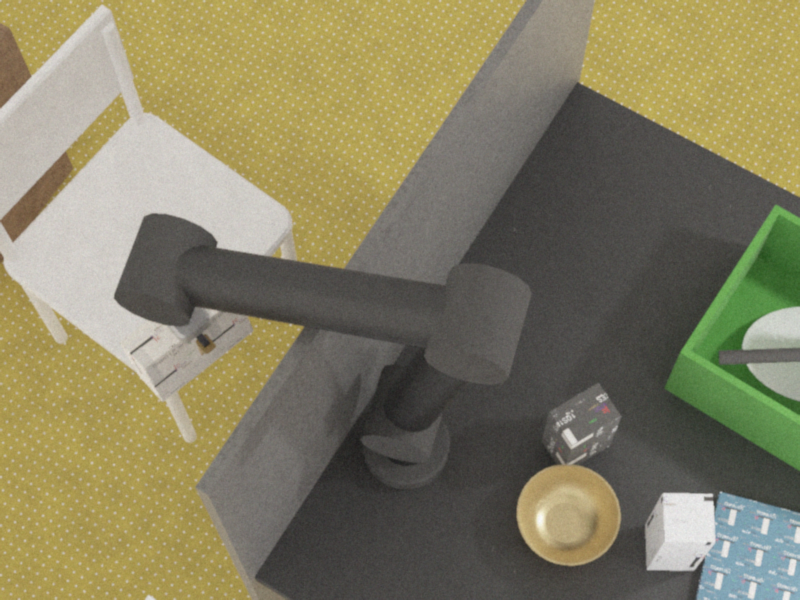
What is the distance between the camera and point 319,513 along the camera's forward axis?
249.1cm

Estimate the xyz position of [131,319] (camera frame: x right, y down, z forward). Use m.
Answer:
(-0.520, 0.038, 3.047)

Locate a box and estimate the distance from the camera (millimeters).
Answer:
(581, 427), 2375 millimeters

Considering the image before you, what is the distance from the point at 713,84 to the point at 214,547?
62.82 inches

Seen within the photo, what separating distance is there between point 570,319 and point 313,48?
1437 mm

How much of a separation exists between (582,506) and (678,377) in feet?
0.834

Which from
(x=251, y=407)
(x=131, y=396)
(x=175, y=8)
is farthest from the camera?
(x=175, y=8)

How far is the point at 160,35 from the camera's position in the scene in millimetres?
3816

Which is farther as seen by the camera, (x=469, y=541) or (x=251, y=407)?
(x=469, y=541)

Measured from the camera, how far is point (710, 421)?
254.0cm

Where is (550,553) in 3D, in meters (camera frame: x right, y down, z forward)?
(0.234, 0.394, 2.442)

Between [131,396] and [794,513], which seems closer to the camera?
[794,513]

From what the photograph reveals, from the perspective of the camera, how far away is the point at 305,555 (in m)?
2.466

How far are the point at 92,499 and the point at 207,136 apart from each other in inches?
35.51

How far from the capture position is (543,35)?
234.3 cm

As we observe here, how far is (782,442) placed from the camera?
2455 mm

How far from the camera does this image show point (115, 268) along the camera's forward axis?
3.087 metres

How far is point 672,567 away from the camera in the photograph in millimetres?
2431
